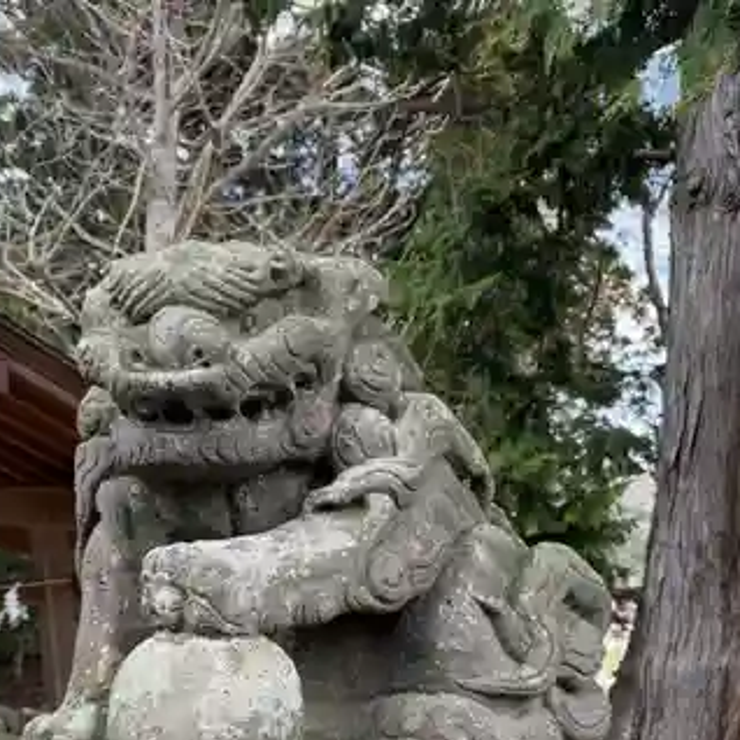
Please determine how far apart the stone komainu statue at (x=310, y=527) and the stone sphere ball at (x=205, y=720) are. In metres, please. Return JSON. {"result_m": 0.35}
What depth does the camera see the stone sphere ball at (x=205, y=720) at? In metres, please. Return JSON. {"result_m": 2.08}
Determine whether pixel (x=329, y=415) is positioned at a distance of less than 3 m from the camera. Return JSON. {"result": true}
